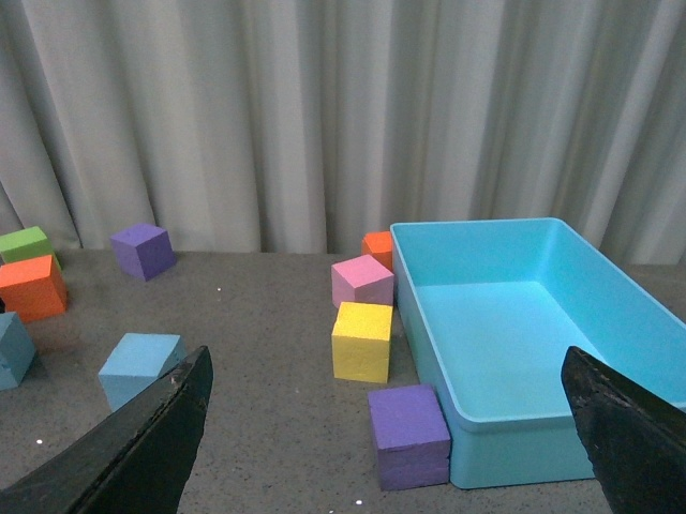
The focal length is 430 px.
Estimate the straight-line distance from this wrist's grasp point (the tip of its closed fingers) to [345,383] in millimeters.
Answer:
382

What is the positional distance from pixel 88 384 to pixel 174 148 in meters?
0.358

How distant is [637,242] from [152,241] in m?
0.782

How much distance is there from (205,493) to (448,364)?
11.03 inches

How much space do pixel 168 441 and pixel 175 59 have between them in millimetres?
611

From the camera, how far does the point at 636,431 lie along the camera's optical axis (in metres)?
0.077

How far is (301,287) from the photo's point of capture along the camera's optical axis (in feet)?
2.068

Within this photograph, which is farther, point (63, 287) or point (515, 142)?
point (515, 142)

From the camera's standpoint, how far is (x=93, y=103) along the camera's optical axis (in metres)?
0.592

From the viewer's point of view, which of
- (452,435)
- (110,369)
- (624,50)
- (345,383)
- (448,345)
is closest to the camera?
(452,435)

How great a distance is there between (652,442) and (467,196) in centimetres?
62.9

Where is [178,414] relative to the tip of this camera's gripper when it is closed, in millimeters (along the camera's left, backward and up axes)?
(40, 19, -7)

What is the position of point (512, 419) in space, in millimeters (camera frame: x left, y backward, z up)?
(-121, -303, -112)

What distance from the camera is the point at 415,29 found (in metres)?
0.588

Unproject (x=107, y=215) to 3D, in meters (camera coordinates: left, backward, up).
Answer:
(0.386, -0.694, 0.076)

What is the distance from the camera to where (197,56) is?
1.838 feet

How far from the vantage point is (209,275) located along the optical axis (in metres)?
0.661

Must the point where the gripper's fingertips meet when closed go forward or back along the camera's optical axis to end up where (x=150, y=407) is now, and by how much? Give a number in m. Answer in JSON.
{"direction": "back", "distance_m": 0.024}

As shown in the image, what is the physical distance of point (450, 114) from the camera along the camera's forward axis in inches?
25.00

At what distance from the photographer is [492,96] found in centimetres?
60.0

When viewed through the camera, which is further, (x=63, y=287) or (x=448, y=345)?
(x=63, y=287)

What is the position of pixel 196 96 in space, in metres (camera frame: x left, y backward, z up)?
(0.203, -0.587, 0.229)

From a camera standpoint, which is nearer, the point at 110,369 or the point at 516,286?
the point at 110,369

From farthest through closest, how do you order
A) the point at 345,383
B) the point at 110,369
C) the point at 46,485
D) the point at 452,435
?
the point at 345,383, the point at 110,369, the point at 452,435, the point at 46,485

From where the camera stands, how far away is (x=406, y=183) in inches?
27.93

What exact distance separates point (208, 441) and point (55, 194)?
0.525 m

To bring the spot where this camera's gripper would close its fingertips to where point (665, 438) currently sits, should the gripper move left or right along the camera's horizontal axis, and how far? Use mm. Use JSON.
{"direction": "right", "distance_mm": 46}
